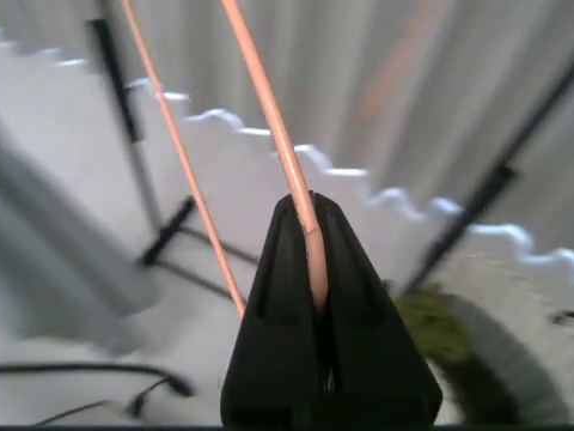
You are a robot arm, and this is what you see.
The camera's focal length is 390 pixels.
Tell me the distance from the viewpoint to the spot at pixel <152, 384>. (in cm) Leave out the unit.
102.2

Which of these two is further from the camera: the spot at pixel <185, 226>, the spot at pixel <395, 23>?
spot at pixel <185, 226>

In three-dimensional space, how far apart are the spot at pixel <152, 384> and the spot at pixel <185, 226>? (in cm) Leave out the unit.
51.5

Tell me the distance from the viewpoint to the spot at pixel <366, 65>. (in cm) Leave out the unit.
119.8

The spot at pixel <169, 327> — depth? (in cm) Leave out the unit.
112.1

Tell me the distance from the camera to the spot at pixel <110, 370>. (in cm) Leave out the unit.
103.1

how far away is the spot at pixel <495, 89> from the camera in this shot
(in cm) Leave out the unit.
105.6

